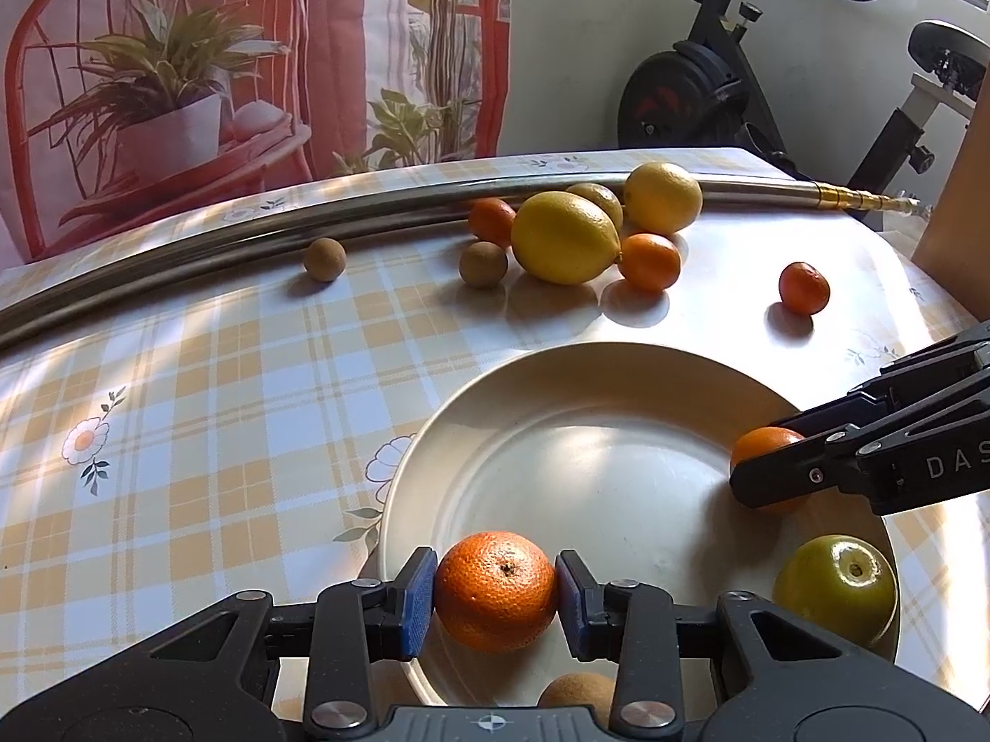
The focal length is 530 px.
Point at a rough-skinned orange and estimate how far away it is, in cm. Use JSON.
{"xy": [496, 565], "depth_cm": 13.7}
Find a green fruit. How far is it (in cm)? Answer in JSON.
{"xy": [836, 590], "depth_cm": 13.7}
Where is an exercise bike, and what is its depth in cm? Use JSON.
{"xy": [713, 82], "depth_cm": 93.9}
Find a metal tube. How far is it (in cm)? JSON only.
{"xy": [153, 257], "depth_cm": 27.7}
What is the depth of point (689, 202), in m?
0.332
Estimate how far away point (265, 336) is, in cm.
26.4
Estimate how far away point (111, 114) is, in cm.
37.4
